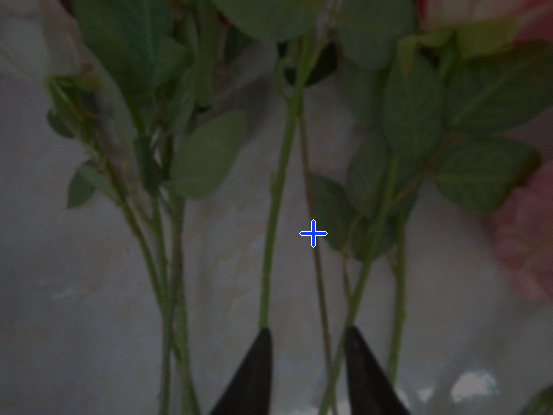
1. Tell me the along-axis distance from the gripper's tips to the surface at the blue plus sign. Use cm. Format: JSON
{"value_cm": 7}
